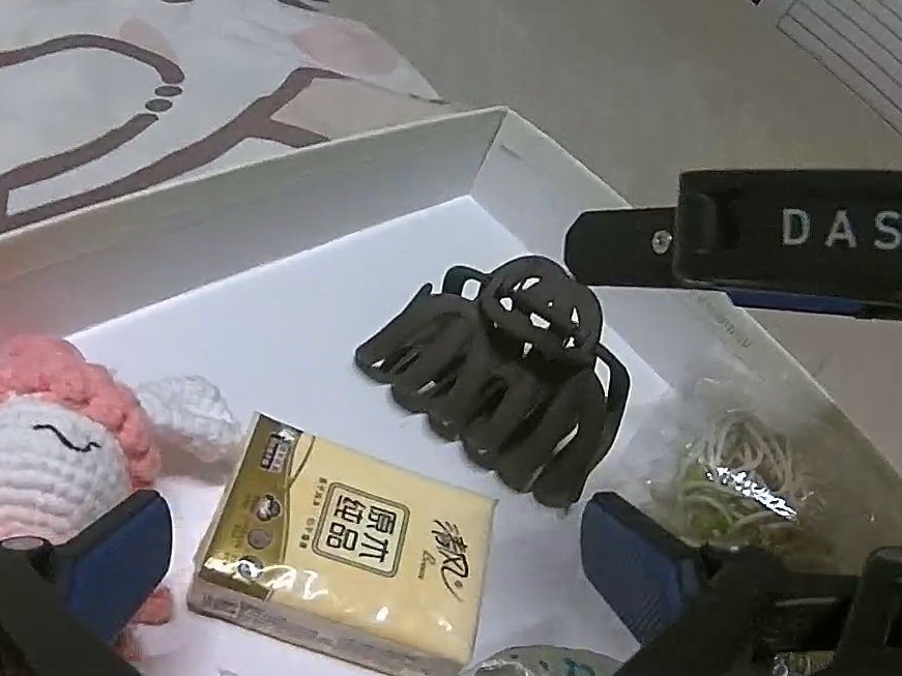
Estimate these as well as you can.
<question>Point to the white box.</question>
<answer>(131, 232)</answer>
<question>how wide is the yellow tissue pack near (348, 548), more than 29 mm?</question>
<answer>yes</answer>
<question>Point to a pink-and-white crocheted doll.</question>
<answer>(37, 439)</answer>
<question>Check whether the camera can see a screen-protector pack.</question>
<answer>no</answer>
